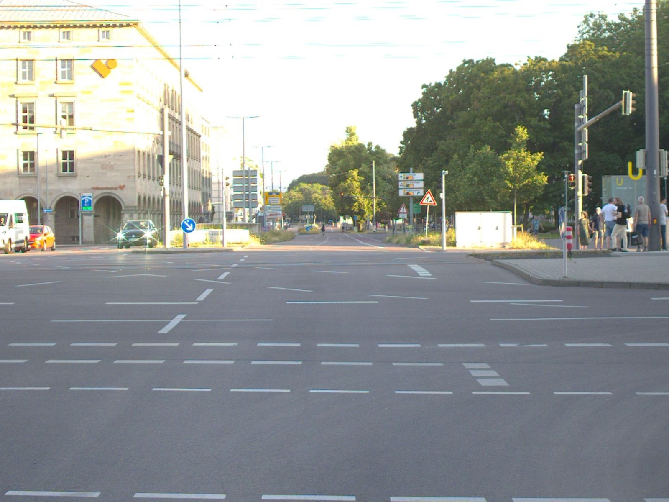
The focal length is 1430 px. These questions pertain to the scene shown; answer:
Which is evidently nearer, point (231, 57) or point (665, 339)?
point (665, 339)

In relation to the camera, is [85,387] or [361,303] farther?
[361,303]

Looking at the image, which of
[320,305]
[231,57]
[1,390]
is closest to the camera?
[1,390]

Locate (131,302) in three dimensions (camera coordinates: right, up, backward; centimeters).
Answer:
(-330, -82, -2325)

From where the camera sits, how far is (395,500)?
7935 mm

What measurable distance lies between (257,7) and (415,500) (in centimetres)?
2854

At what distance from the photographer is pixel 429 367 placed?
14.4m

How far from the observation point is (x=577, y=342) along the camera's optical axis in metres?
16.8

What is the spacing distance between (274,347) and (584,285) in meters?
10.9

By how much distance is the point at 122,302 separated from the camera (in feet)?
76.3

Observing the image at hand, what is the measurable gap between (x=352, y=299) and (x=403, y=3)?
557 inches

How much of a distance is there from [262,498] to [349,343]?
8.78m

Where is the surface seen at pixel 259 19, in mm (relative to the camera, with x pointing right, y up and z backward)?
(-2050, 6249, -38817)

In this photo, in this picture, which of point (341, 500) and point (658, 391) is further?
point (658, 391)

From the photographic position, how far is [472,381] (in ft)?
43.3

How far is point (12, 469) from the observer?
28.9ft

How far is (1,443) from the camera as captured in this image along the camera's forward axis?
9574 mm

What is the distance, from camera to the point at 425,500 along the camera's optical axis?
26.1 ft

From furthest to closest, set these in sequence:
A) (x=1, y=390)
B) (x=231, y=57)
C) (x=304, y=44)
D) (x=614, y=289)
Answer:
(x=231, y=57)
(x=304, y=44)
(x=614, y=289)
(x=1, y=390)

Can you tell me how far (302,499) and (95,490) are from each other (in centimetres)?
118

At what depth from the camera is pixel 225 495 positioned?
7.96m

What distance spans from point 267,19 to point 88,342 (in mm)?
23355

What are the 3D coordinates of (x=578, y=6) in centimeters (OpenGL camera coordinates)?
(620, 618, -3651)
